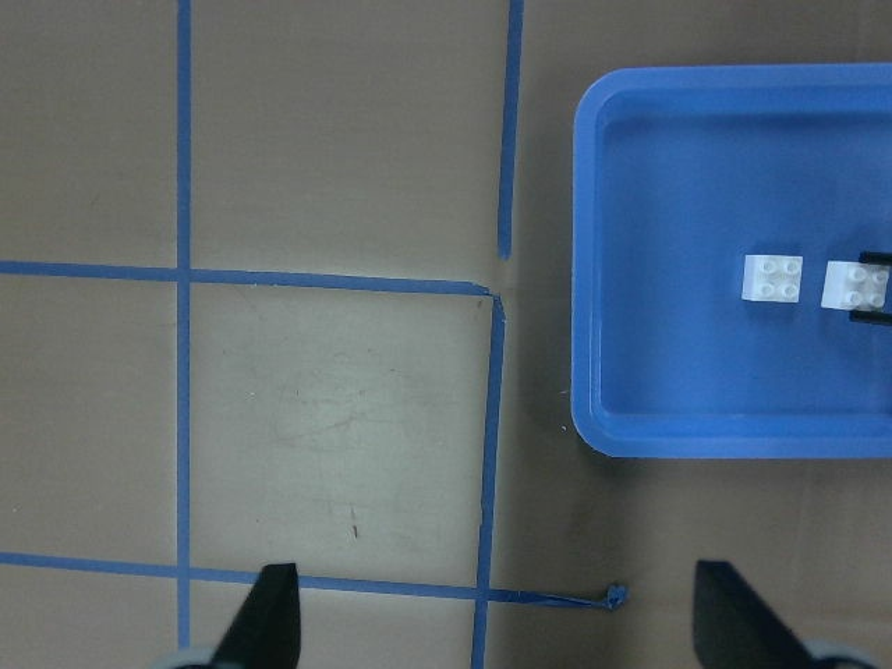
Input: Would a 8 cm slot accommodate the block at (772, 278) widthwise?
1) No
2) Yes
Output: 2
